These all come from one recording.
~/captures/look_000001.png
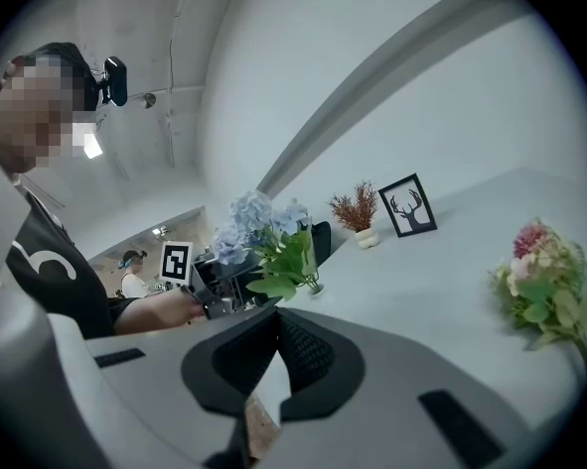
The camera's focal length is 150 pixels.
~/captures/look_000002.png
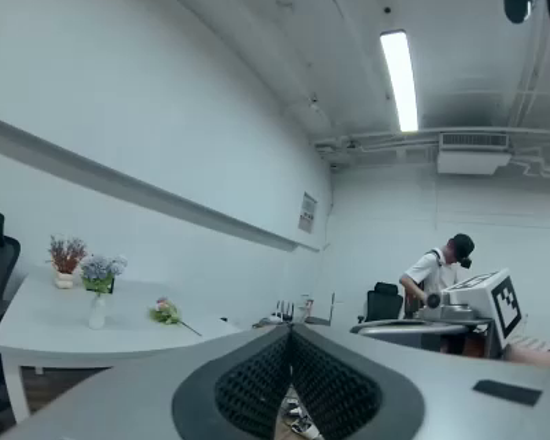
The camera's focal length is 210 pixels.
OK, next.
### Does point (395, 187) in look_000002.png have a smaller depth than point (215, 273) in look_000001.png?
No.

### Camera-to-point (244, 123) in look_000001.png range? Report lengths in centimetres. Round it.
About 110 cm.

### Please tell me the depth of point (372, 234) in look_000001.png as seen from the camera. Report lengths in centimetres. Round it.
About 59 cm.

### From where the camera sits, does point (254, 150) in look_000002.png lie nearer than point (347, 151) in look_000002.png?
Yes.

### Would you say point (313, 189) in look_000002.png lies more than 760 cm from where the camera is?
No.

